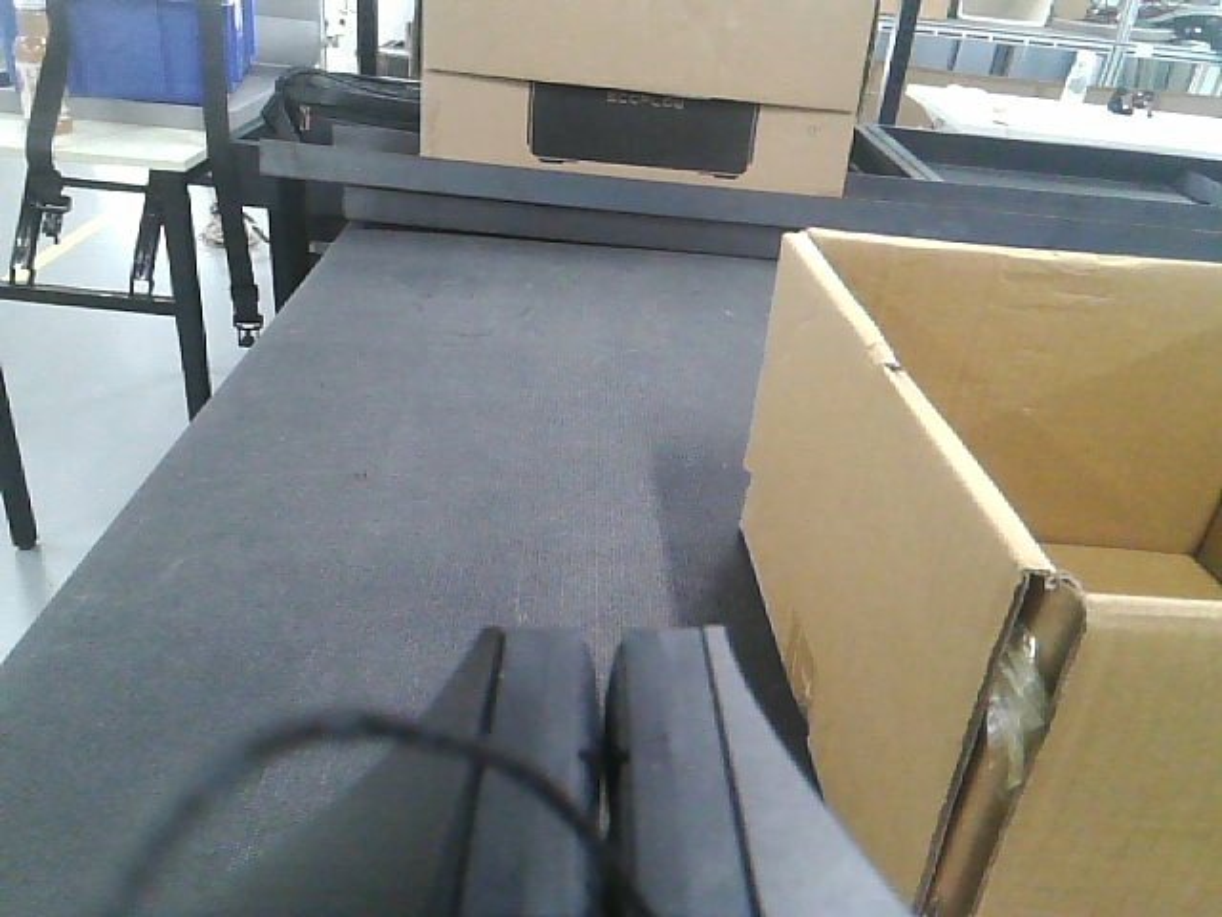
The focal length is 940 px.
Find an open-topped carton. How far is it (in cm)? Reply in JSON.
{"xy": [896, 575], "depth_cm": 33.1}
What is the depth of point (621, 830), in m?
0.07
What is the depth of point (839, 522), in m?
0.40
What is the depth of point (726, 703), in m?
0.09
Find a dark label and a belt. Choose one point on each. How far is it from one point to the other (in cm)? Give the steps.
Dark label: at (642, 132), depth ≈ 102.2 cm
Belt: at (440, 476), depth ≈ 62.6 cm
Gap across the image ≈ 38.1 cm
Depth gap = 102.2 − 62.6 = 39.6 cm
Straight-line distance = √(gap across the image² + depth gap²) = √(38.1² + 39.6²) = 55.0 cm
